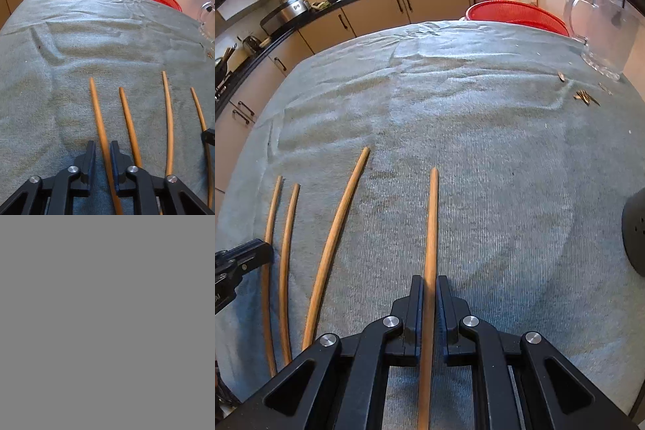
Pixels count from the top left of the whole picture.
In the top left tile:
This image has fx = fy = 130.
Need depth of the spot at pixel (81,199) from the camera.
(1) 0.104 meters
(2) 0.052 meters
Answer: (1)
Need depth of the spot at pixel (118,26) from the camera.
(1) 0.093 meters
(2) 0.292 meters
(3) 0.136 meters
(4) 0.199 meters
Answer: (4)
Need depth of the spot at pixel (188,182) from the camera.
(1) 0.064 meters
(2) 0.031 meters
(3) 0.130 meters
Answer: (3)
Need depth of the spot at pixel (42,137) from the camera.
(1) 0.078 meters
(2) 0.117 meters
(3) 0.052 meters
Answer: (2)
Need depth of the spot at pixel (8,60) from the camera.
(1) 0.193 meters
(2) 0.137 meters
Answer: (2)
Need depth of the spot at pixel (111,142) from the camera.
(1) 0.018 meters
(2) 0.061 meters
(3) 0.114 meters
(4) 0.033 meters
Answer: (3)
